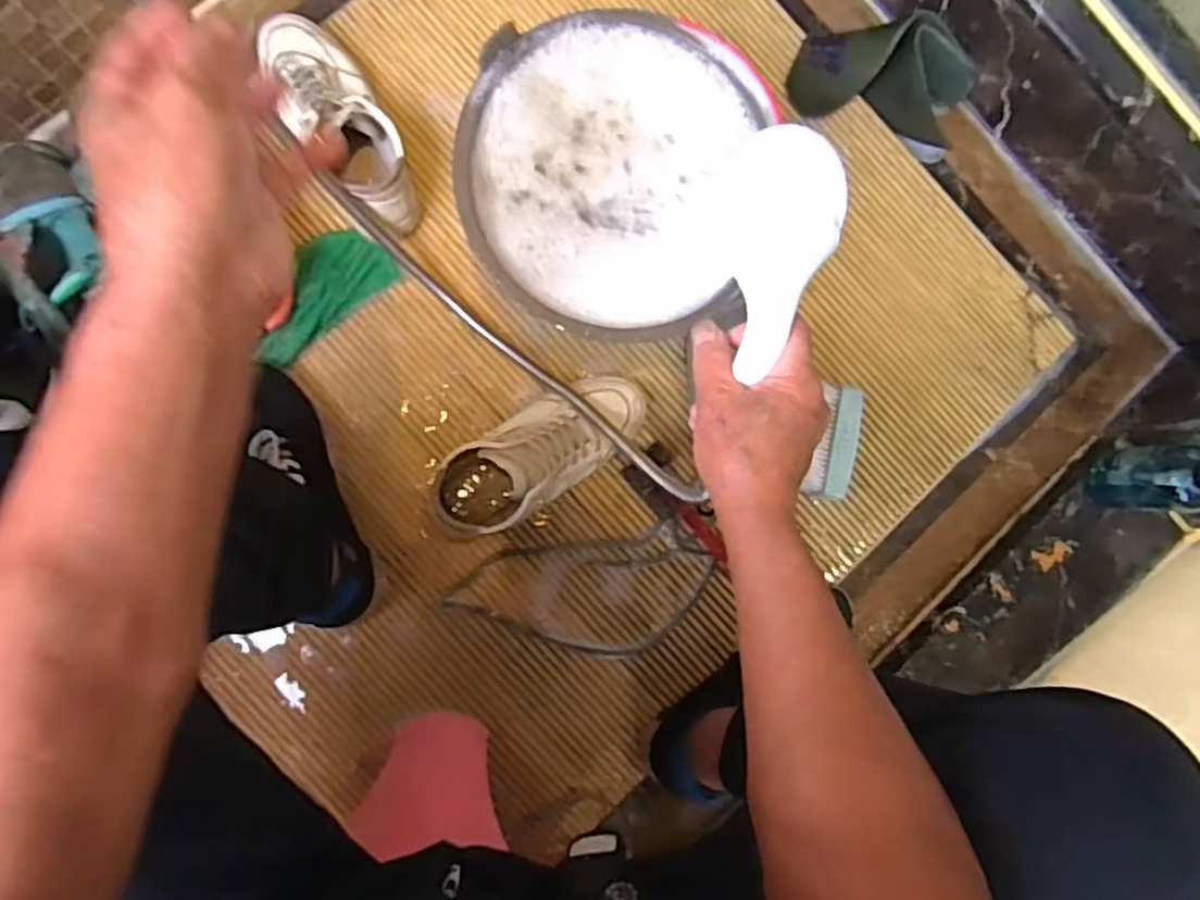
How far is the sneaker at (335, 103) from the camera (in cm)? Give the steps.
Edge pixels: (270, 16), (413, 231)
Physical span across the view ~ 25.6 cm
Span in the image = sqrt((413 - 270)**2 + (231 - 16)**2) = 258 px
Focal length ~ 760 px
Distance from the camera = focal length * physical span / span in the image = 760 * 25.6 / 258 = 75.4 cm
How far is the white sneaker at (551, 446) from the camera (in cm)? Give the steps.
Edge pixels: (437, 519), (640, 389)
Physical span across the view ~ 23.0 cm
Span in the image = sqrt((640 - 437)**2 + (519 - 389)**2) = 241 px
Distance from the camera = focal length * physical span / span in the image = 760 * 23.0 / 241 = 72.5 cm
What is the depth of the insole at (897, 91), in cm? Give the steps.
Edge pixels: (803, 40), (964, 100)
Physical span across the view ~ 18.8 cm
Span in the image = sqrt((964 - 803)**2 + (100 - 40)**2) = 172 px
Distance from the camera = focal length * physical span / span in the image = 760 * 18.8 / 172 = 83.1 cm
